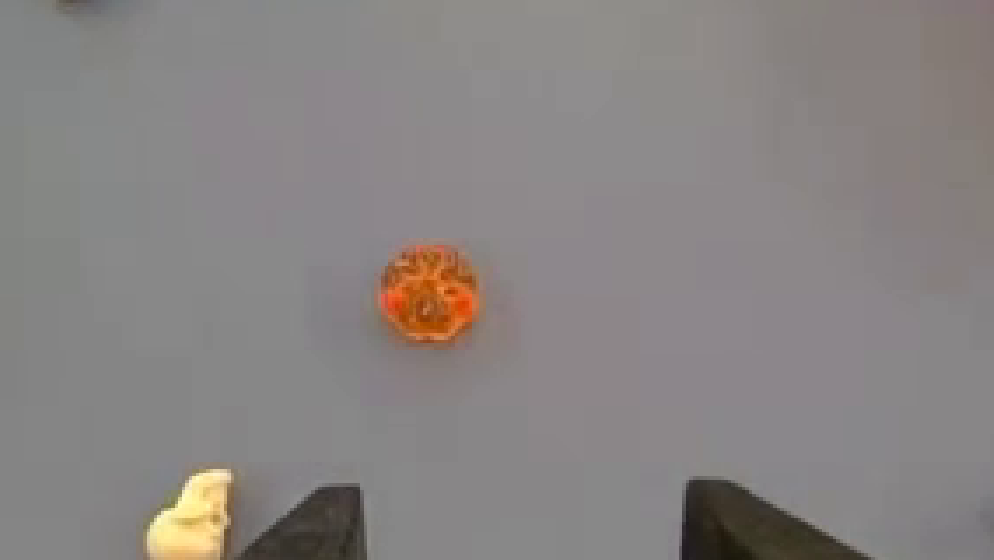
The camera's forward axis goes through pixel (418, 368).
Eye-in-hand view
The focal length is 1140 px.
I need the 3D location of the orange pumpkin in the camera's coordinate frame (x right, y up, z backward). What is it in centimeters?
(0.5, 1.6, -26.6)
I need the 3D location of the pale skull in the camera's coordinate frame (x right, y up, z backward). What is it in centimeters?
(-4.6, -3.5, -24.0)
